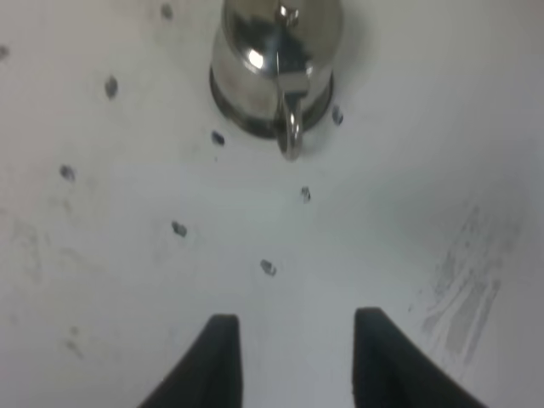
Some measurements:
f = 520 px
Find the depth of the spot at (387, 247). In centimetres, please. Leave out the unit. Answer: 38.7
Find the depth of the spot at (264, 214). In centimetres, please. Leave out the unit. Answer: 38.1
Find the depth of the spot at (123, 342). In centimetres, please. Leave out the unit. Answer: 35.6
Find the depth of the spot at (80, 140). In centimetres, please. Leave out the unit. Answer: 37.7
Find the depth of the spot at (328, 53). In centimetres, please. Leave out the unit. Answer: 30.6
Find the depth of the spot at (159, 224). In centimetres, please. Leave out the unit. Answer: 37.2
